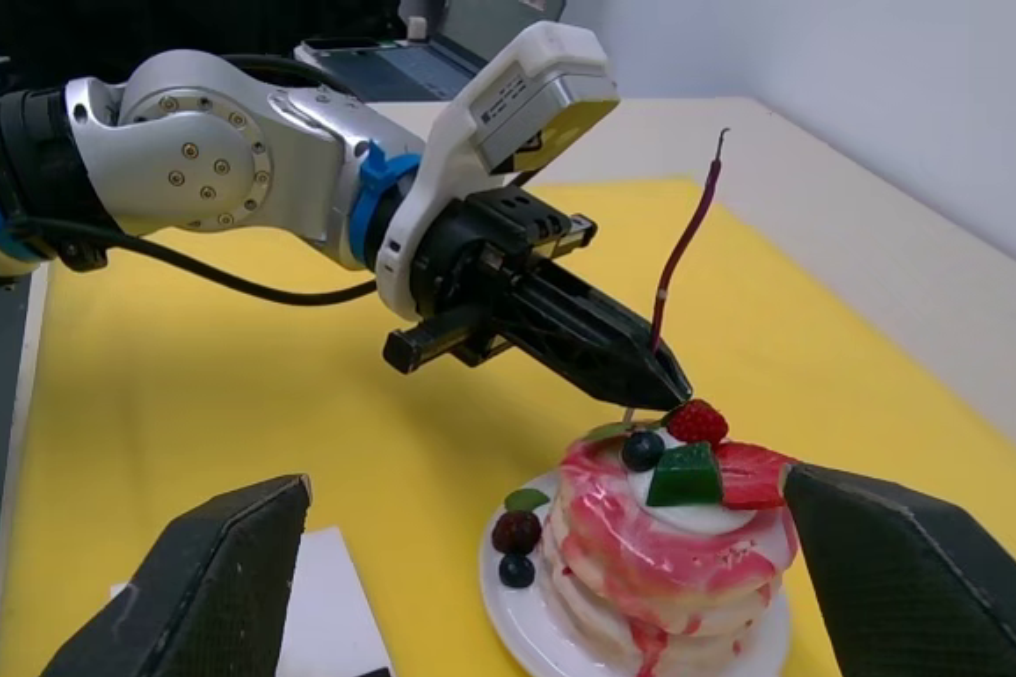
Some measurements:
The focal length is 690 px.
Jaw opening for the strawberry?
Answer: About 16 mm, judging by the image.
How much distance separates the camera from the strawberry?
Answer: The strawberry sits about 216 mm away.
